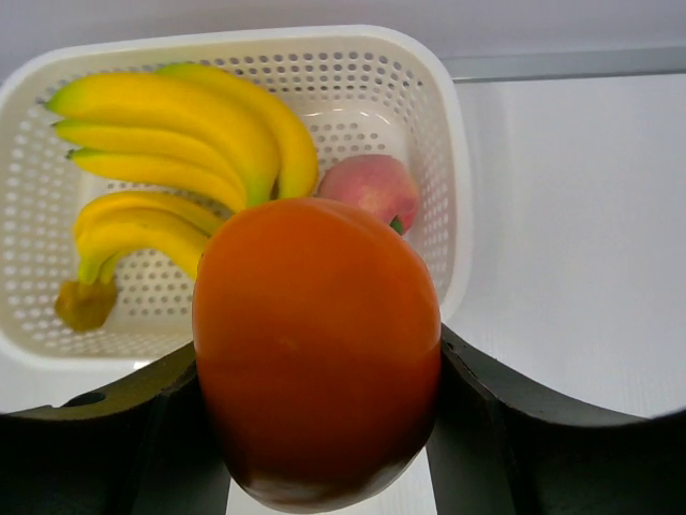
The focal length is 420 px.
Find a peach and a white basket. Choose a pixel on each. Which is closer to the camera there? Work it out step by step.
Peach: pixel (375, 182), depth ≈ 29.5 cm
White basket: pixel (370, 91), depth ≈ 35.5 cm
Compare the depths: 29.5 < 35.5
Answer: peach
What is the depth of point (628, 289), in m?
0.349
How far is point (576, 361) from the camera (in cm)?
34.4
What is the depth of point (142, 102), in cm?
27.9
